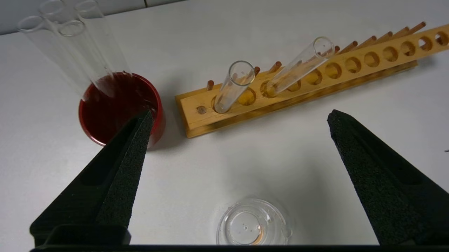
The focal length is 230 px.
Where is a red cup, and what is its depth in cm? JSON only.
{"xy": [106, 112], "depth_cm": 25.9}
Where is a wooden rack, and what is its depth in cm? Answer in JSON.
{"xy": [367, 61], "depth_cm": 30.3}
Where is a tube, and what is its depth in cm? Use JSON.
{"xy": [317, 53], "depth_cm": 17.7}
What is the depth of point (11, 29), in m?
0.326
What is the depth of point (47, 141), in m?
0.306
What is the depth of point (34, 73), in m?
0.323
